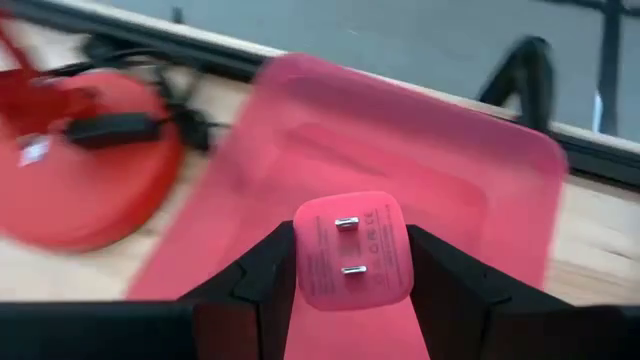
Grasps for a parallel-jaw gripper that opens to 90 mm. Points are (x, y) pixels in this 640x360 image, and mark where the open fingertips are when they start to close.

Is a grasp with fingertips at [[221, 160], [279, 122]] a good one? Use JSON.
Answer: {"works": false, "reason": "slips"}

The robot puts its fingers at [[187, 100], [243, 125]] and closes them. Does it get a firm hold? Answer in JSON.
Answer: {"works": false, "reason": "misses"}

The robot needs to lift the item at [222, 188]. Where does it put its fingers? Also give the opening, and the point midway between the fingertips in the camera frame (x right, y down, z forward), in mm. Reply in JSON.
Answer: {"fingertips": [[220, 129], [282, 153]], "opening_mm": 48, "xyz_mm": [-47, -28, 222]}

